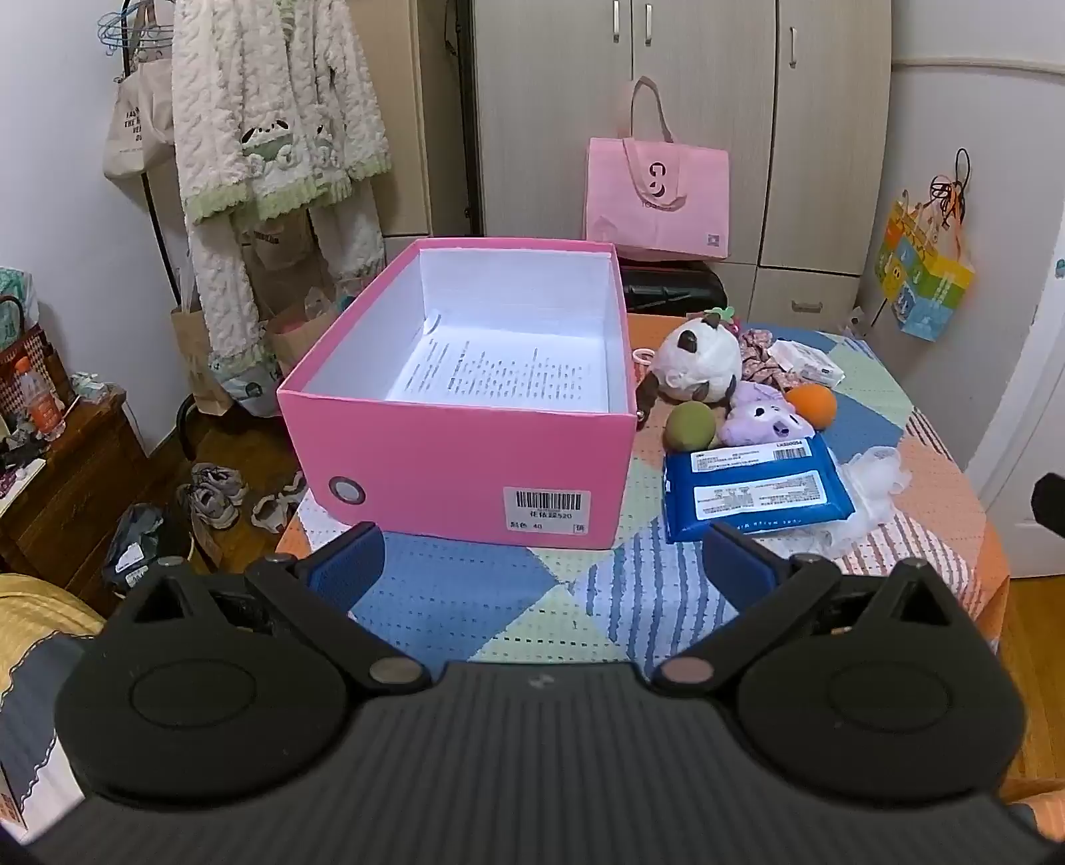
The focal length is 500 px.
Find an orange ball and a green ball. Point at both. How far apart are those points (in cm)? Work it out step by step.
Orange ball: at (811, 403), depth ≈ 38.4 cm
Green ball: at (689, 423), depth ≈ 35.6 cm
Gap across the image ≈ 12.5 cm
Depth gap = 38.4 − 35.6 = 2.8 cm
Total distance = √(gap across the image² + depth gap²) = √(12.5² + 2.8²) = 12.8 cm
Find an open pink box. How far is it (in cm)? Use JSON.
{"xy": [460, 466], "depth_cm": 26.7}
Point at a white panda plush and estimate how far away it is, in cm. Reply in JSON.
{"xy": [699, 360], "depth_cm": 39.5}
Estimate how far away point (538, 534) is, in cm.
29.5
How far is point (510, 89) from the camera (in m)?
0.933
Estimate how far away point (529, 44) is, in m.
0.869
